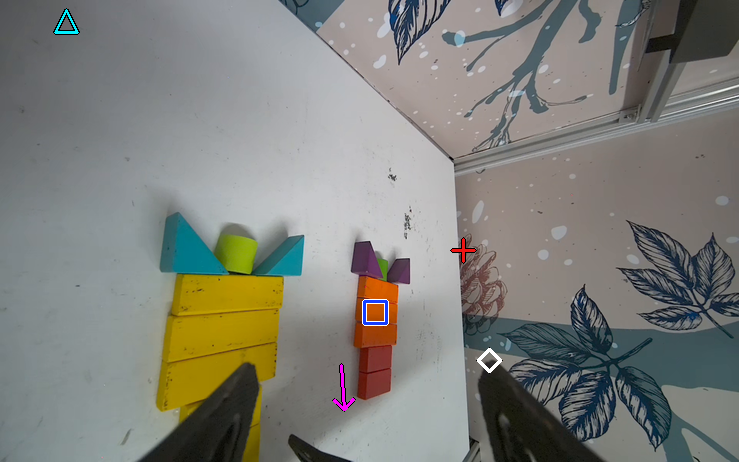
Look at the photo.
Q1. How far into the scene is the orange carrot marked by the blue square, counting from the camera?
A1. Approximately 38.3 centimeters.

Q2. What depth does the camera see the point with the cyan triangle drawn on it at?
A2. Approximately 17.6 centimeters.

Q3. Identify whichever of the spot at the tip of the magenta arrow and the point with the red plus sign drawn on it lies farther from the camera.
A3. The point with the red plus sign drawn on it.

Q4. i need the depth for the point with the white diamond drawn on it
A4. Approximately 70.1 centimeters.

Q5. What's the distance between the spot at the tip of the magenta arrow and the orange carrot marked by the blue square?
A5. Approximately 12.0 centimeters.

